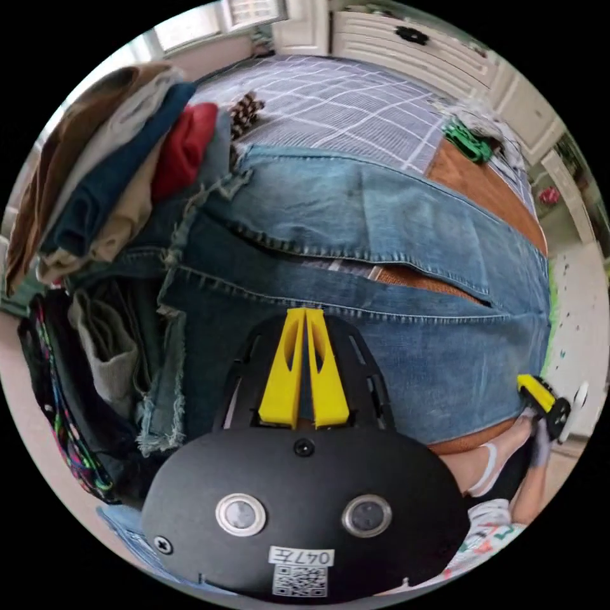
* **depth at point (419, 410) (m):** 0.270
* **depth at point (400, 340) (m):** 0.296
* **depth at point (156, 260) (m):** 0.184
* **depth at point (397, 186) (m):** 0.351
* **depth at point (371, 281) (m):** 0.311
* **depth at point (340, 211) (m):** 0.326
